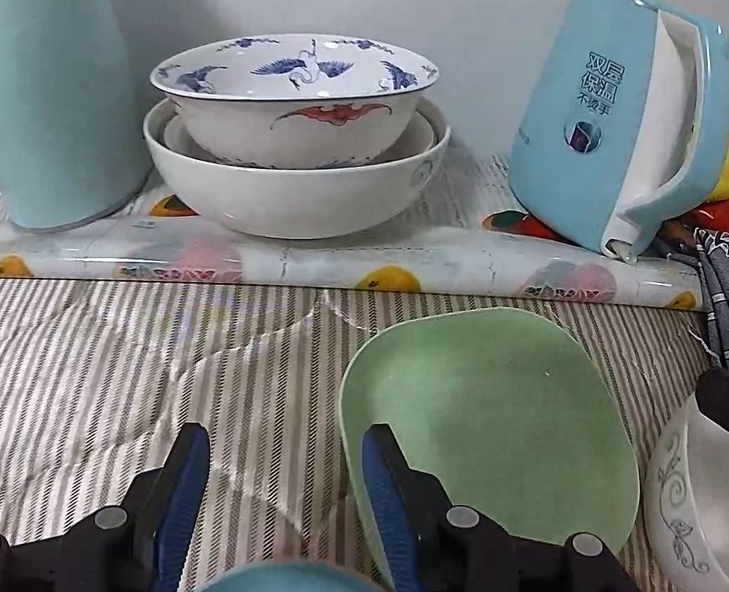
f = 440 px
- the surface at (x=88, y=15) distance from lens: 19.1 centimetres.
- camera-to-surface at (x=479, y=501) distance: 18.6 centimetres.
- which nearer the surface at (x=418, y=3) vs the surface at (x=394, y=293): The surface at (x=394, y=293).
